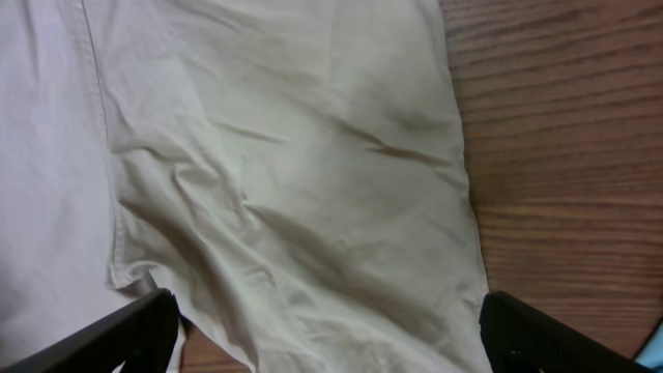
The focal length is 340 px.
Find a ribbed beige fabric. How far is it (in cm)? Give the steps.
Location: (295, 219)
Endpoints: (115, 186), (467, 186)
Apparent span = 467 - 115 = 352 px
Real span ≈ 30.1 cm
Depth = focal length · real span / apparent span = 340 · 30.1 / 352 = 29.1 cm
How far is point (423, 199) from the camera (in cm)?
25.1
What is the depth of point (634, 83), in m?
0.204
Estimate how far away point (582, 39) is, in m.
0.203
